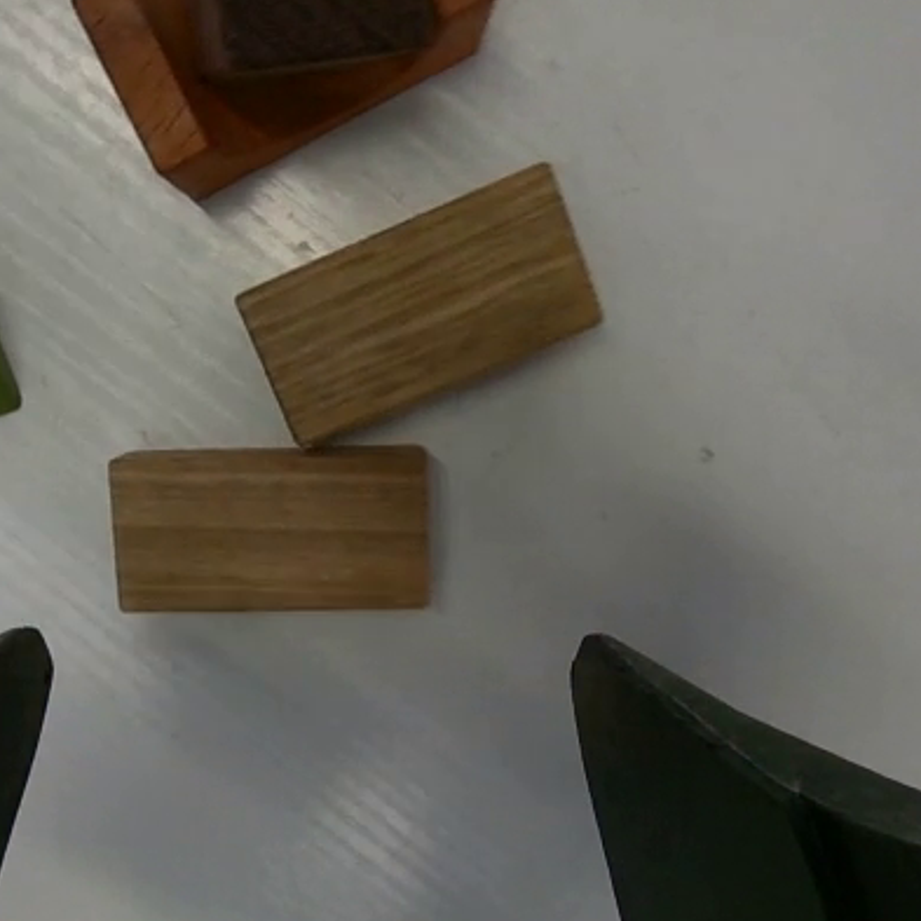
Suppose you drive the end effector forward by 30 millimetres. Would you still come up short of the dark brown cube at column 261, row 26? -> Yes.
